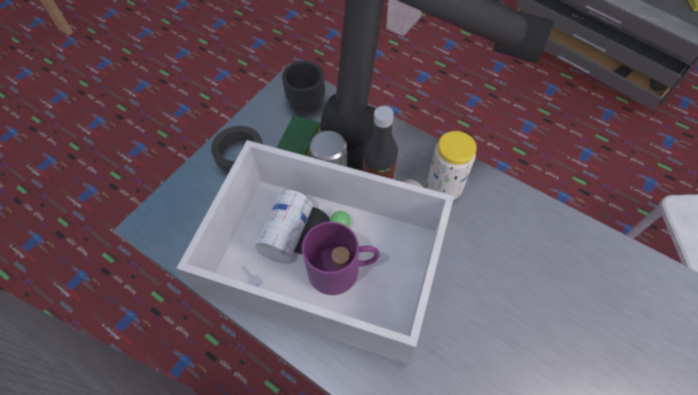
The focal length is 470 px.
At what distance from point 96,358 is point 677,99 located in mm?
2642

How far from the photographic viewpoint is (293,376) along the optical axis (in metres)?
1.650

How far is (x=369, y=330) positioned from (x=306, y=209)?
267 mm

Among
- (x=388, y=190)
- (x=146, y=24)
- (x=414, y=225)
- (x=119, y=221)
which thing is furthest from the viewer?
(x=146, y=24)

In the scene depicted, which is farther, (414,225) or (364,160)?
(414,225)

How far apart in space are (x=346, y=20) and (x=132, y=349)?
58.80 inches

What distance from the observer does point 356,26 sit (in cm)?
74.0

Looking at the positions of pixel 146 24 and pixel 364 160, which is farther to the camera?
pixel 146 24

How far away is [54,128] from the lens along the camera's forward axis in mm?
2230

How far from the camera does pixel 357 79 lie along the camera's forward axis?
80.5 cm

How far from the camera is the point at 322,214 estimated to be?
0.894 meters

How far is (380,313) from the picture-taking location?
80.0cm

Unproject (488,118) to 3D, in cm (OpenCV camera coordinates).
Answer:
(66.9, -37.7, 223.7)

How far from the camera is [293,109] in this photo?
1037mm

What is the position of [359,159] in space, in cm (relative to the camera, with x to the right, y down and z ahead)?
(2.1, -7.6, 92.9)

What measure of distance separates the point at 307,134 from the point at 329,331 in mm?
414

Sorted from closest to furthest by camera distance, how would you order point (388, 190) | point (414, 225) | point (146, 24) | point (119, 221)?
point (388, 190) → point (414, 225) → point (119, 221) → point (146, 24)

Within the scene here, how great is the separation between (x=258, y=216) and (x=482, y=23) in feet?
1.748

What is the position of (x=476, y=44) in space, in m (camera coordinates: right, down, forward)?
(0.685, -0.817, 2.496)

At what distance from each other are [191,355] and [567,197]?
1.649 m

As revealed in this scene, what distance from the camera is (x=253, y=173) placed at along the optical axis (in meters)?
0.889

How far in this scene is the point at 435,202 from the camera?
0.794 metres

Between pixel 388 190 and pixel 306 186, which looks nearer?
pixel 388 190
